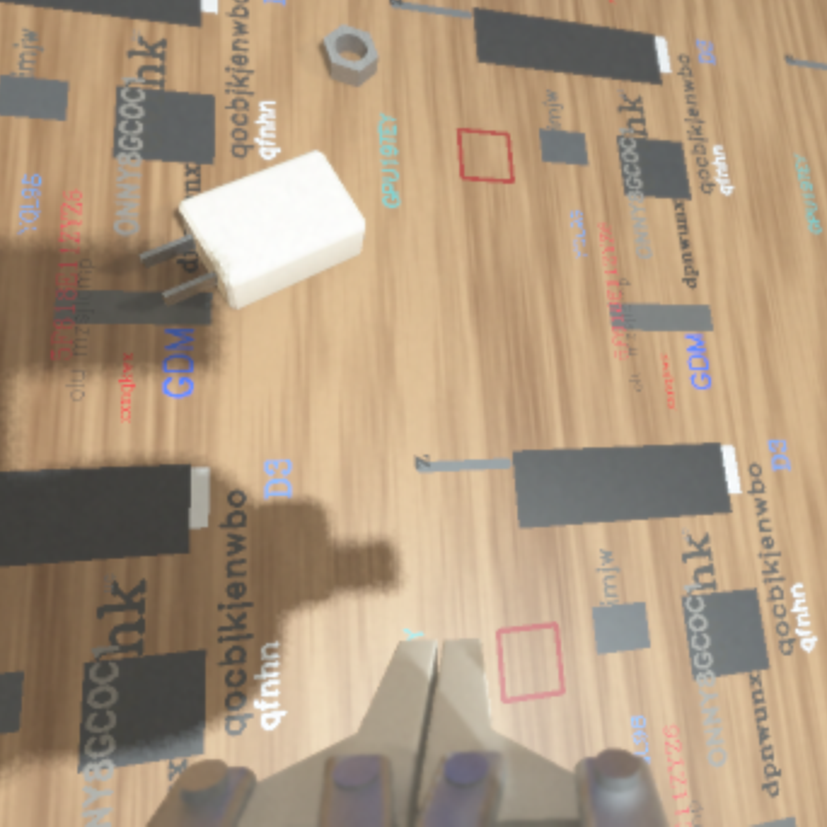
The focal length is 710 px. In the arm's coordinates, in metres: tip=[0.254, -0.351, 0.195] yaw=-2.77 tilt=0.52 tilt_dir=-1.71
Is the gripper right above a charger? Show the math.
Charger: at (267, 230)
Going straight down, the gripper lands at: (374, 646)
Error right in the image ≈ -0.034 m
Error up in the image ≈ 0.113 m
Image right, in the arm's axes = (cos(yaw), sin(yaw)) = (cos(-2.77), sin(-2.77)) = (-0.932, -0.363)
Image up, in the arm's axes = (-sin(yaw), cos(yaw)) = (0.363, -0.932)
Move = error right * image right + error up * image up = -0.034 * (-0.932, -0.363) + 0.113 * (0.363, -0.932) = (0.073, -0.093) m
New position = tip + move = (0.254, -0.351) + (0.073, -0.093) = (0.327, -0.444) m
Length of the move = sqrt(0.073^2 + (-0.093)^2) = 0.118 m
Lined up (within 0.02 m)? 0.118 >= 0.02, so no
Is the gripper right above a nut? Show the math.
Nut: at (351, 44)
Going straight down, the gripper lands at: (374, 646)
Error right in the image ≈ -0.014 m
Error up in the image ≈ 0.195 m
Image right, in the arm's axes = (cos(yaw), sin(yaw)) = (cos(-2.77), sin(-2.77)) = (-0.932, -0.363)
Image up, in the arm's axes = (-sin(yaw), cos(yaw)) = (0.363, -0.932)
Move = error right * image right + error up * image up = -0.014 * (-0.932, -0.363) + 0.195 * (0.363, -0.932) = (0.084, -0.177) m
New position = tip + move = (0.254, -0.351) + (0.084, -0.177) = (0.338, -0.528) m
Length of the move = sqrt(0.084^2 + (-0.177)^2) = 0.196 m
Lined up (within 0.02 m)? 0.196 >= 0.02, so no
